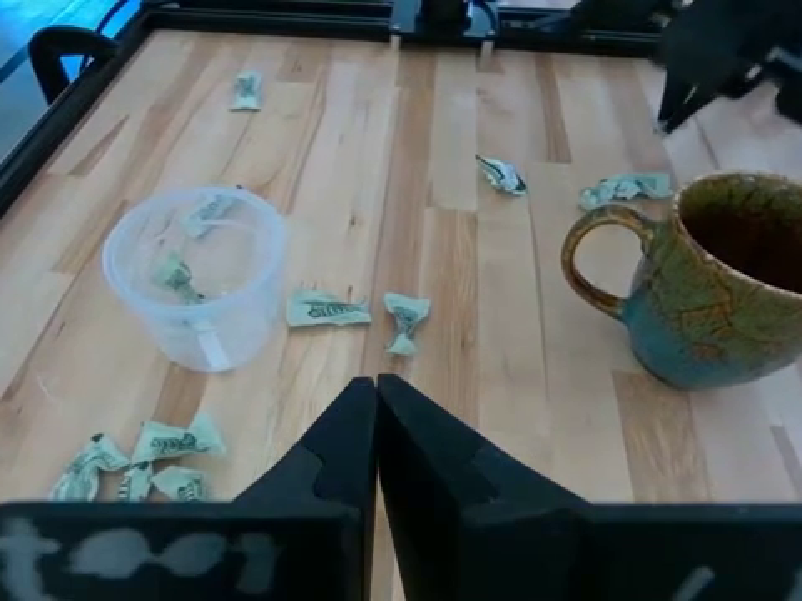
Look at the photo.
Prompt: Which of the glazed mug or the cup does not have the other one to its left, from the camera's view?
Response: the cup

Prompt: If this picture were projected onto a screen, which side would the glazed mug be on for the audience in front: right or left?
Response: right

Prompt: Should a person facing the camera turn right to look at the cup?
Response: yes

